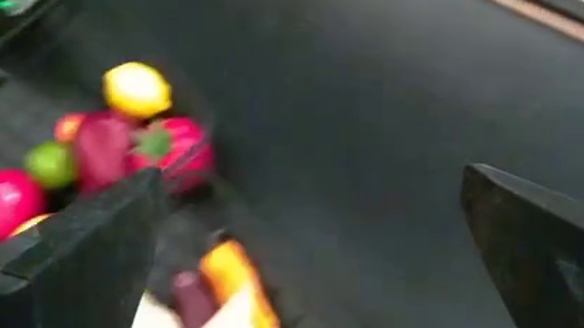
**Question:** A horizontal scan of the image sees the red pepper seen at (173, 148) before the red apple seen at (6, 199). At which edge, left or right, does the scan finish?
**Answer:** left

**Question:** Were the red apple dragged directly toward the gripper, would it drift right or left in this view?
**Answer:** right

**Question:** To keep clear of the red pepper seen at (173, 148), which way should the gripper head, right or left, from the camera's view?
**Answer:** right

